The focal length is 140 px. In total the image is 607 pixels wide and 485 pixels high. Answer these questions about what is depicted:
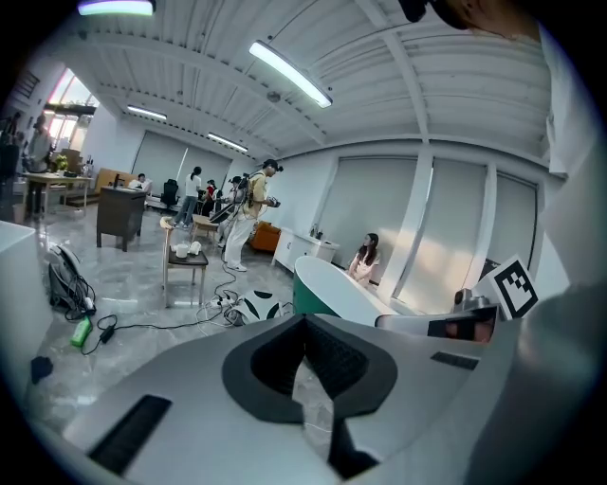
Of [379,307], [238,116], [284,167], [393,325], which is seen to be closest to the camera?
[393,325]

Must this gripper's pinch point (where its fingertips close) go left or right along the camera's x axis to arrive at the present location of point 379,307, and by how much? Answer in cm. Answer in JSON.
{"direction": "right", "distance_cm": 64.6}

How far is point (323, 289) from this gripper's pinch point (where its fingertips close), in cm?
118.9

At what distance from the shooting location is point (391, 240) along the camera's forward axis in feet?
6.399

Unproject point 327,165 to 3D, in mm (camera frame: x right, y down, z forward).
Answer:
(523, -1684, 2832)

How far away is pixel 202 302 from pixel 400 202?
2811mm

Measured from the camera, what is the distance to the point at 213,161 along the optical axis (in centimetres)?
418.3

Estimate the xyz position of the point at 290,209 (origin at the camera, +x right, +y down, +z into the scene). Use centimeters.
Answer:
(-31.0, -83.2, 346.3)

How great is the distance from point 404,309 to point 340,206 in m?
2.008

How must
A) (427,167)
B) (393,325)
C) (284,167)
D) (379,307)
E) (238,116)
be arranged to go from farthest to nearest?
(284,167), (238,116), (427,167), (379,307), (393,325)

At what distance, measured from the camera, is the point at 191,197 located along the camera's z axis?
9.723 feet

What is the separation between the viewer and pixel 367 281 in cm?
195.1

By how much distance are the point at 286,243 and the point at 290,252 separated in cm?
20.0

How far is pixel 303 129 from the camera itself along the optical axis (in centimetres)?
230.2

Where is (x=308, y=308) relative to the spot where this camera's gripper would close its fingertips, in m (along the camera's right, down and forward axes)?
(0.025, 0.340, 0.714)

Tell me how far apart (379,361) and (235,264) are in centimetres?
229.6

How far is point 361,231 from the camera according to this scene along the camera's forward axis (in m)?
2.295

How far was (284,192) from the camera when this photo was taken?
3.768 metres

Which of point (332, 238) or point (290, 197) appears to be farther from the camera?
point (290, 197)

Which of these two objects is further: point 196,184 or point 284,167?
point 284,167

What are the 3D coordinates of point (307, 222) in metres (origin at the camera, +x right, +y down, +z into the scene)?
(0.094, -0.452, 2.992)

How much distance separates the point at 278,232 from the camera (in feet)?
10.950

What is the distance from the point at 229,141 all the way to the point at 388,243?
4.542m

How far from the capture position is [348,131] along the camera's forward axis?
2.257 m

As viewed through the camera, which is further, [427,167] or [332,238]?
[332,238]

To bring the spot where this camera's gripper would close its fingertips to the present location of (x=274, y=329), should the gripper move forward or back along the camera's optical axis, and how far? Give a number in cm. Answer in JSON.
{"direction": "back", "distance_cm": 2.3}

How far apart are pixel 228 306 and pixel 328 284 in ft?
3.194
